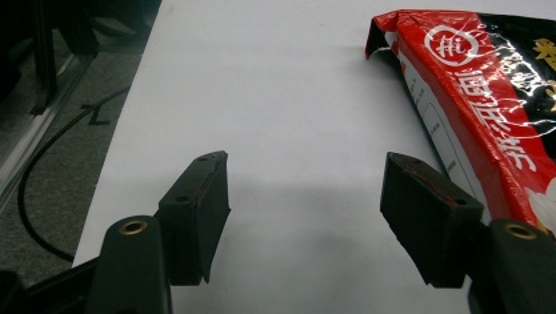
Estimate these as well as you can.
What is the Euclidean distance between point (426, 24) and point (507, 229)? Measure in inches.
Straight line: 5.3 in.

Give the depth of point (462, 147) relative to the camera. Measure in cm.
12.0 cm or so.

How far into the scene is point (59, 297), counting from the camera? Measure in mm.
60 mm from the camera.

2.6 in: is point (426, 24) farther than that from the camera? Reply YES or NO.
YES

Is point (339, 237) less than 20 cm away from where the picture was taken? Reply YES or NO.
YES

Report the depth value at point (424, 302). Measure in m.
About 0.104 m from the camera.

